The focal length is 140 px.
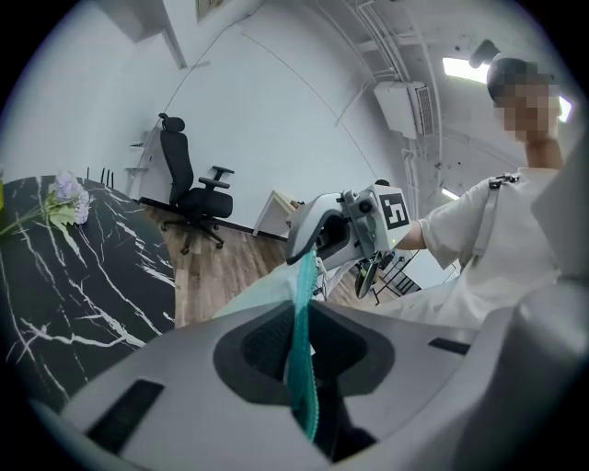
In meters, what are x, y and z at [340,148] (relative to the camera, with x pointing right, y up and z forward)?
(0.686, 1.344, 1.926)

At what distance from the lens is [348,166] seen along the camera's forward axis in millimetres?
2201

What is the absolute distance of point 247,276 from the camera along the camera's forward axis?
133.8 centimetres

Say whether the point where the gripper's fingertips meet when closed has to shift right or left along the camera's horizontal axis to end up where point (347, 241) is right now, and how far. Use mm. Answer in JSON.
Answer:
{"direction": "right", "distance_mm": 57}

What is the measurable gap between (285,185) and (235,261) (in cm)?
121.6

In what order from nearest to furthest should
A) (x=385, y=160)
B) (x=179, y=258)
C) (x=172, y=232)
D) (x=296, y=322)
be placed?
(x=296, y=322) < (x=179, y=258) < (x=172, y=232) < (x=385, y=160)

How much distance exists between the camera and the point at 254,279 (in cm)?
136.8

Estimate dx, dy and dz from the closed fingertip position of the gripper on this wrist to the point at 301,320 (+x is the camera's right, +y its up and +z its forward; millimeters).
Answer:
(-5, -15, -11)

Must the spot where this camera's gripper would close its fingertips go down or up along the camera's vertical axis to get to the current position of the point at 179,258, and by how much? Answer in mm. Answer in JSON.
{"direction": "down", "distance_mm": 165}

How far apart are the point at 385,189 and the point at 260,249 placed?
184.6cm

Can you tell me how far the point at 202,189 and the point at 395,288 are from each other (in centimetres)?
496.5

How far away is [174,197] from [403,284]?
5.391 meters

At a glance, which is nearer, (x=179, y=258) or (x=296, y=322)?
(x=296, y=322)

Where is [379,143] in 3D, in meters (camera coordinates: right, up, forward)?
(1.563, 1.731, 2.129)

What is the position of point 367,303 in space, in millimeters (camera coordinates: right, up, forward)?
(1318, -1300, 2281)

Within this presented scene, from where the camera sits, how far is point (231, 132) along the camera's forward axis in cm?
118.5

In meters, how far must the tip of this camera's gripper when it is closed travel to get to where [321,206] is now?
0.099

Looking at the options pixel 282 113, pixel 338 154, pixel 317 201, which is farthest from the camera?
pixel 338 154

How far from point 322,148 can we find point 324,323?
7.125 feet

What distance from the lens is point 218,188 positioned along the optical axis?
1485 millimetres

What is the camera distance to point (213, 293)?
0.954 m

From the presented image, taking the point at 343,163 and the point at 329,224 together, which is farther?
the point at 343,163

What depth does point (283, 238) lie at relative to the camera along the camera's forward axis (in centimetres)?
247.0

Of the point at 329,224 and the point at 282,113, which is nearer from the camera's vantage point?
the point at 329,224

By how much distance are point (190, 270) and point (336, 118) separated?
98.20 inches

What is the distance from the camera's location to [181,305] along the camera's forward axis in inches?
28.23

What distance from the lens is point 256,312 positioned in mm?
81
